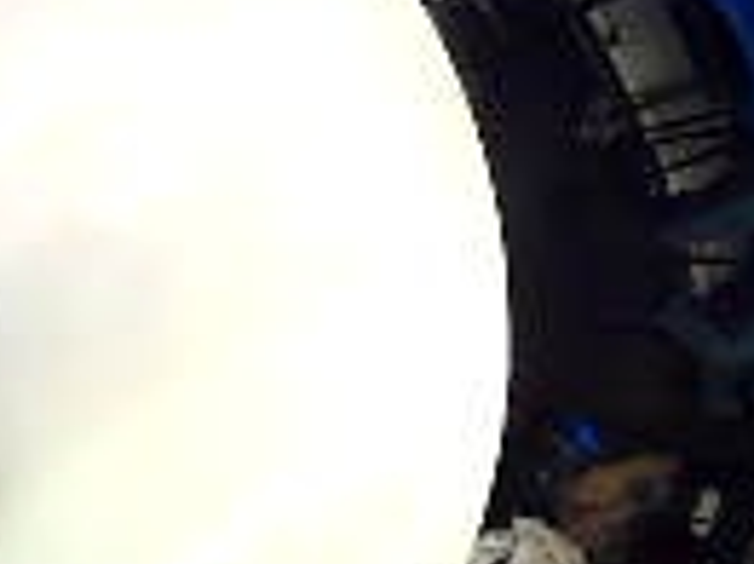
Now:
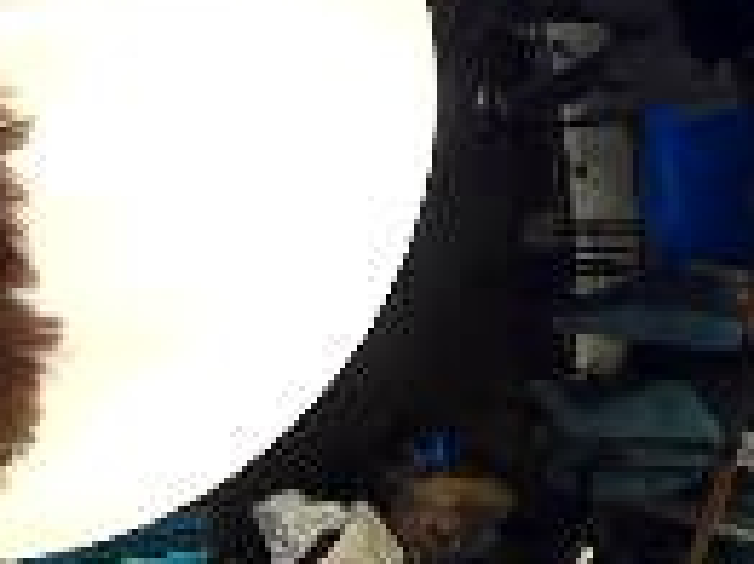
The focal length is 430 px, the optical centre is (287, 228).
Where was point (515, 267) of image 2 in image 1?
[590, 176]
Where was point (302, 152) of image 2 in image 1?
[274, 364]
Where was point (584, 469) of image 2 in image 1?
[743, 388]
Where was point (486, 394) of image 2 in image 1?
[608, 325]
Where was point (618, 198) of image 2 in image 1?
[669, 60]
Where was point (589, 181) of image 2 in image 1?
[626, 45]
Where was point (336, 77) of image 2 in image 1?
[281, 180]
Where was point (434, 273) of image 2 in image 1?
[510, 228]
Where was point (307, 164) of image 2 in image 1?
[294, 376]
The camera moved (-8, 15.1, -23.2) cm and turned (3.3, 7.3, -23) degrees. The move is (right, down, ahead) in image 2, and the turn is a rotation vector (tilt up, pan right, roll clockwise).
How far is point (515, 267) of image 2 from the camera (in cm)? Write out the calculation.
In image 1: (590, 176)
Lens distortion: too large to triangulate
Depth by eye ≈ 189.0 cm
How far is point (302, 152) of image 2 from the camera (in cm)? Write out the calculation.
In image 1: (274, 364)
Lens distortion: small
Corrected for the turn = (274, 364) rotated by (-3.3, -7.3, 23) degrees = (160, 366)
Shift in y = 366 - 152 = 214 px
Pixels from centre = 366 - 228 = 138 px
Depth = (focal length · move down - pixels from centre · move ahead) / shift = (430 · 15.1 - 138 · (-23.2)) / 214 = (6493 - (-3201.6)) / 214 = 9694.6 / 214 = 45.3 cm
